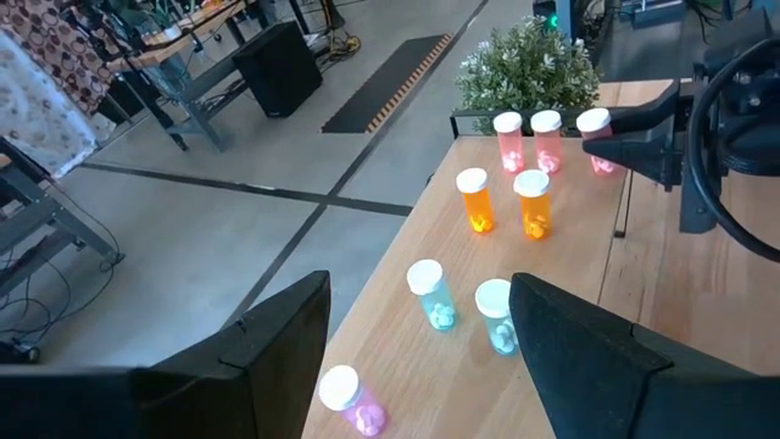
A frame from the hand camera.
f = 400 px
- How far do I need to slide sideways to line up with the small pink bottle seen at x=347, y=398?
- 3.8 centimetres left
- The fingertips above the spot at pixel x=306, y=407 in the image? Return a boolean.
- true
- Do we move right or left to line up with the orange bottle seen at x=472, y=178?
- right
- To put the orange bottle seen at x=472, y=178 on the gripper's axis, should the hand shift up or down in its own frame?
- down
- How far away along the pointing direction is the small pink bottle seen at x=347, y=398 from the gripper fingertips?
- approx. 9.2 centimetres
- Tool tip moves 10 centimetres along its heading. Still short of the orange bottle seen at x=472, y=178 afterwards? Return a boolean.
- true
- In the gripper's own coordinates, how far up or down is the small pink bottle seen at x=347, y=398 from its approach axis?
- 12.7 centimetres down
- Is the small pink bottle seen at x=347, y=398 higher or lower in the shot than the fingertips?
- lower
